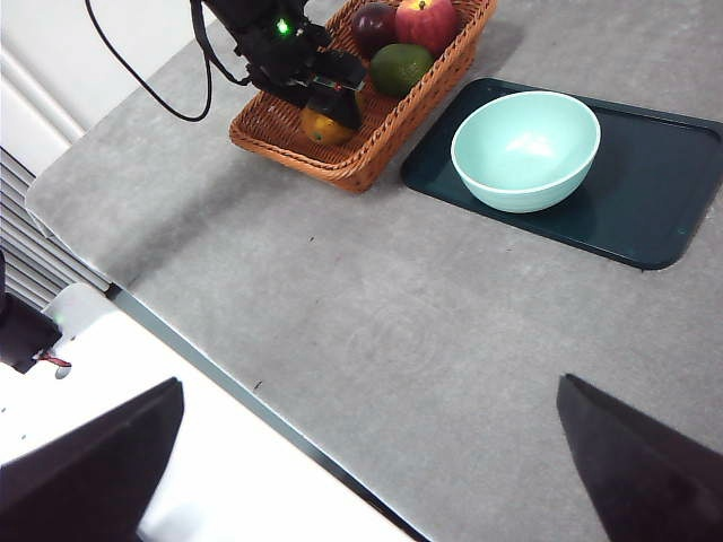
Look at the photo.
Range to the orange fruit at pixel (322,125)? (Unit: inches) 21.1 in
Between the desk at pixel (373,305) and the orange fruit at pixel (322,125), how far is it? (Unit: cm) 20.8 cm
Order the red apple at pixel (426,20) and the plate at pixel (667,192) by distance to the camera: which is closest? the plate
